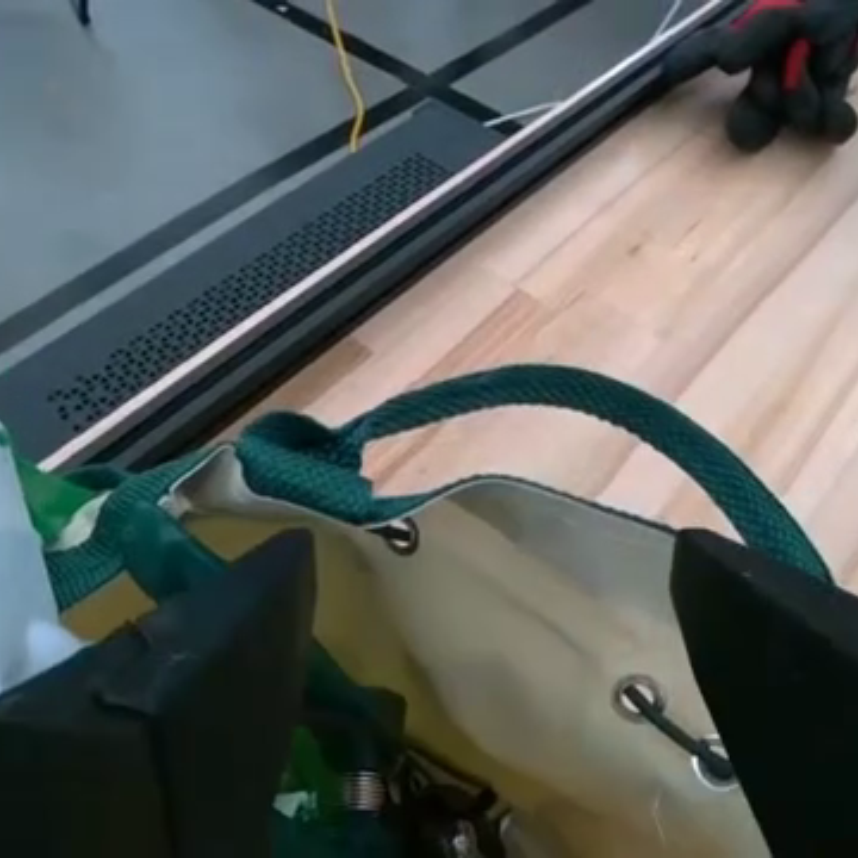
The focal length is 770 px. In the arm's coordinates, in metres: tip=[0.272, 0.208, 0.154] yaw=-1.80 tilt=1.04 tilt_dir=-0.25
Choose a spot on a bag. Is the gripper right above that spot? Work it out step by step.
Bag: pixel (544, 599)
Spot straight below the gripper: (475, 716)
Error right in the image ≈ 0.012 m
Error up in the image ≈ 0.015 m
Image right, in the arm's axes = (cos(yaw), sin(yaw)) = (cos(-1.80), sin(-1.80)) = (-0.227, -0.974)
Image up, in the arm's axes = (-sin(yaw), cos(yaw)) = (0.974, -0.227)
Move = error right × image right + error up × image up = 0.012 × (-0.227, -0.974) + 0.015 × (0.974, -0.227) = (0.012, -0.015) m
New position = tip + move = (0.272, 0.208) + (0.012, -0.015) = (0.284, 0.193) m
Length of the move = √(0.012² + (-0.015)²) = 0.019 m
Lined up (within 0.02 m)? 0.019 < 0.02, so yes
